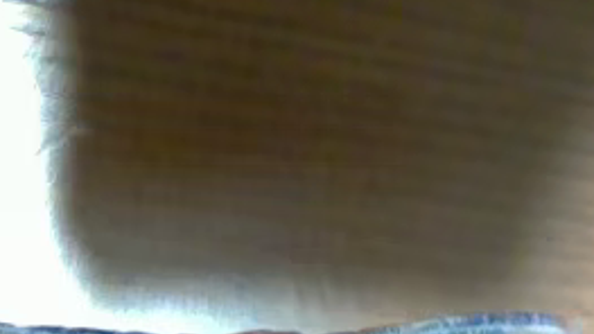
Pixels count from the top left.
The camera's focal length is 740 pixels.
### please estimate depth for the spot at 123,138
9.8 centimeters

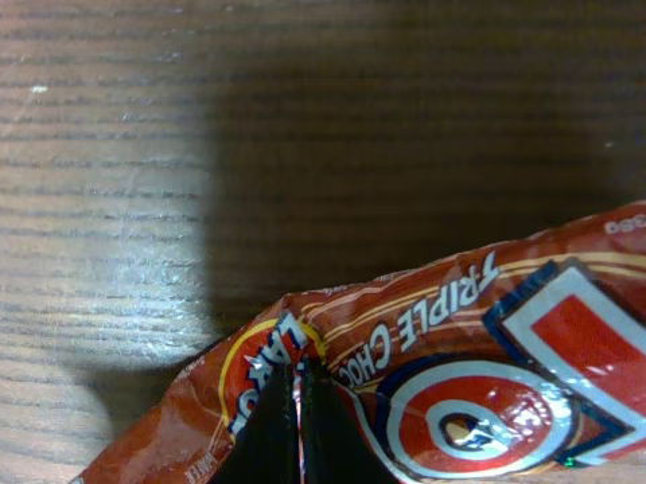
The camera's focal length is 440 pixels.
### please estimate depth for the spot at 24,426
10.4 centimeters

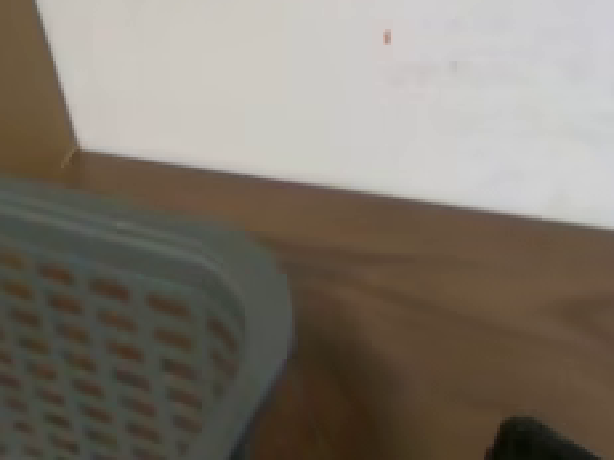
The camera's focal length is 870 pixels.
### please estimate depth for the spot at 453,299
74.1 centimeters

